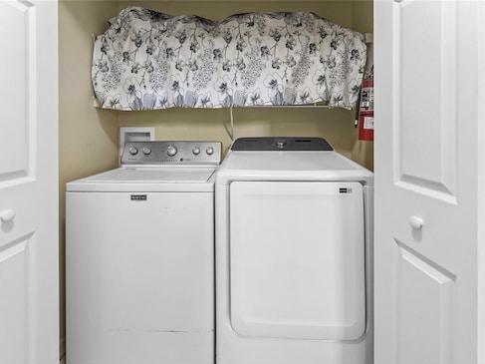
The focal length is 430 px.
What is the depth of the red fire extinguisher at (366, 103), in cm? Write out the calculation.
Endpoints: (372, 65), (372, 142)
True size: about 38.9 cm
Size in the image = 142 - 65 = 77 px
Distance = focal length * true size / size in the image = 430 * 38.9 / 77 = 217.2 cm
